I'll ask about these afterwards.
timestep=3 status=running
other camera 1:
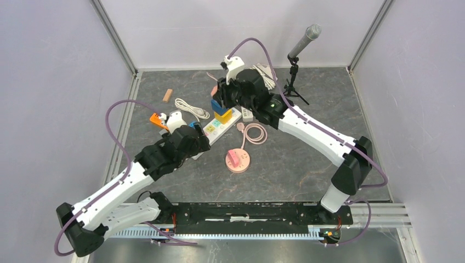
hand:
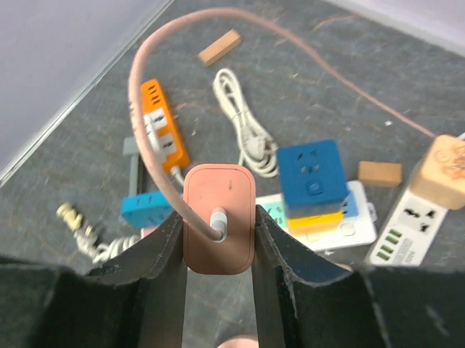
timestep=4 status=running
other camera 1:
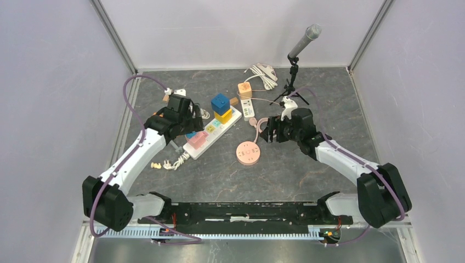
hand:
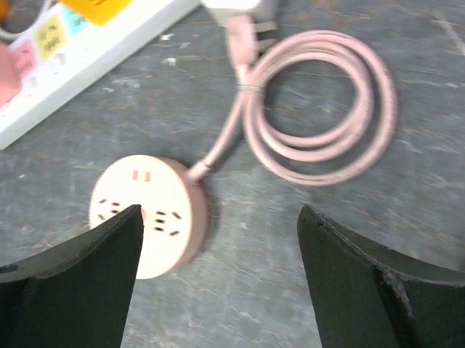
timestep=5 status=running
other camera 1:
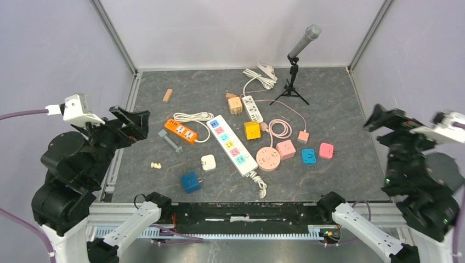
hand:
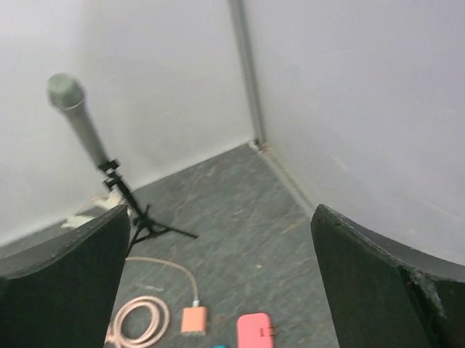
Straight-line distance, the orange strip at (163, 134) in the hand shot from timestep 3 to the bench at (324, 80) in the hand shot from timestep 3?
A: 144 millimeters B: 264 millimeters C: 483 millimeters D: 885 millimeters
B

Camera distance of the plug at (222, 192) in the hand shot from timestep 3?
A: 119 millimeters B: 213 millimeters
A

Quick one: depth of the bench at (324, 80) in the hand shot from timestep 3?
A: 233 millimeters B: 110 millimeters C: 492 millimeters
C

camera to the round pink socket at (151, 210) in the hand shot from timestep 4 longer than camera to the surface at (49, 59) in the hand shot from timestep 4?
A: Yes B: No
B

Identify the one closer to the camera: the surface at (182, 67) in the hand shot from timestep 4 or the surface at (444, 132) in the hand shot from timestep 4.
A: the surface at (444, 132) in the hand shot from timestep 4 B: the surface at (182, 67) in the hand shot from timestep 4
A

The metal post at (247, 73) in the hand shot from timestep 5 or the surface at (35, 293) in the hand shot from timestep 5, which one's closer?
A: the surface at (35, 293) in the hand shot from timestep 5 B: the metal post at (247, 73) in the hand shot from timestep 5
A

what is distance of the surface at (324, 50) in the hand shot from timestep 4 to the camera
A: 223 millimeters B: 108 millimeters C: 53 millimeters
A

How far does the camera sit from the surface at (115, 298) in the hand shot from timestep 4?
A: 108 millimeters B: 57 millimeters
A

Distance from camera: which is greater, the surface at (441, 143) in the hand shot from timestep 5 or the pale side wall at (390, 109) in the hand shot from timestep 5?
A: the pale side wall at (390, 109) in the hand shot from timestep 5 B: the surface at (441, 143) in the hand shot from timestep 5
A

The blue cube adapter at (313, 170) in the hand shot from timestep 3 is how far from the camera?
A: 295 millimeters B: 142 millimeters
A

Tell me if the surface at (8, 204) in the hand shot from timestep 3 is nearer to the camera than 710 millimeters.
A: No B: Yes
B

